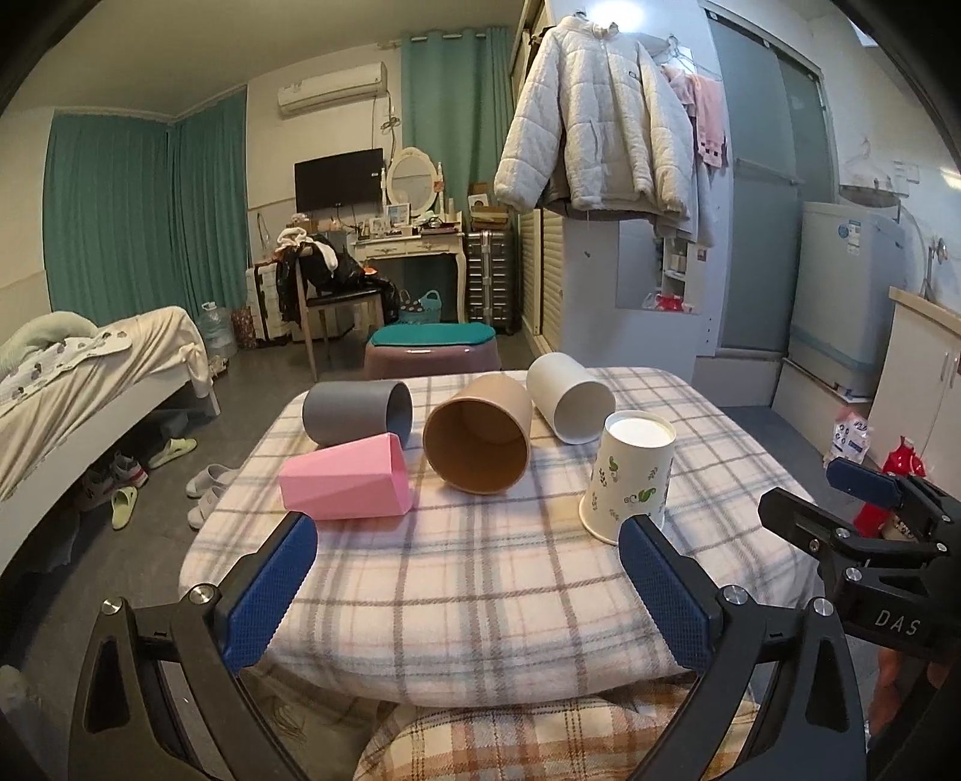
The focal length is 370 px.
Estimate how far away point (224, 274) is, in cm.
274.1
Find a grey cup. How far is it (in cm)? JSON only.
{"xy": [342, 413], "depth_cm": 34.8}
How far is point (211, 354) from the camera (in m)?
2.34
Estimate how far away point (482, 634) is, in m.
0.20
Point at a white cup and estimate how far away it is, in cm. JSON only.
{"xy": [635, 454], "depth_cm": 22.1}
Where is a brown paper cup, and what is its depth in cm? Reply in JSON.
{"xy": [478, 435], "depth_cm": 37.6}
